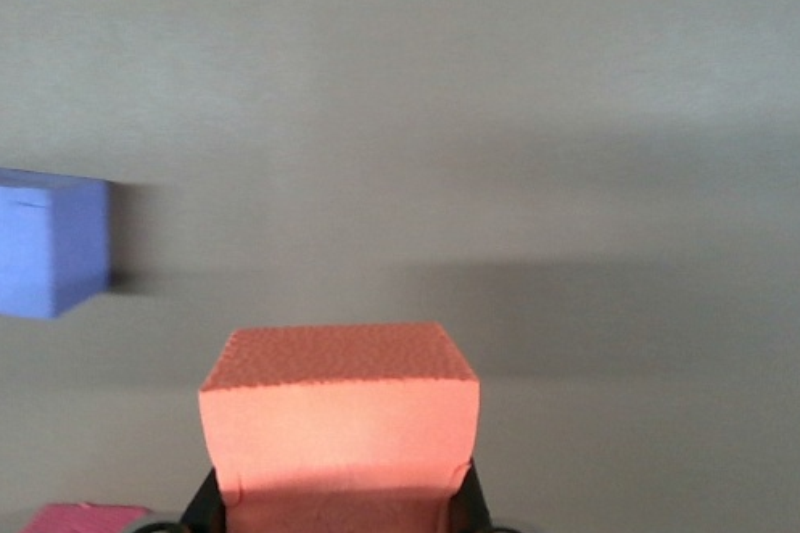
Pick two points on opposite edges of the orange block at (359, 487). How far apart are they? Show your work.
True size ≈ 5.1 cm
Endpoints: (221, 487), (457, 487)
Size in the image = 457 − 221 = 236 px
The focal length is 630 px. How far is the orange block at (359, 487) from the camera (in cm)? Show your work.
Distance = focal length × true size / size in the image = 630 × 5.1 / 236 = 13.6 cm
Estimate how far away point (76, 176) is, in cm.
32.0
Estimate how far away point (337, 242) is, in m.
0.329
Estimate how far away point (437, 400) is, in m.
0.133
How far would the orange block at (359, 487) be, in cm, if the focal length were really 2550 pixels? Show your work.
Distance = focal length × true size / size in the image = 2550 × 5.1 / 236 = 55.1 cm
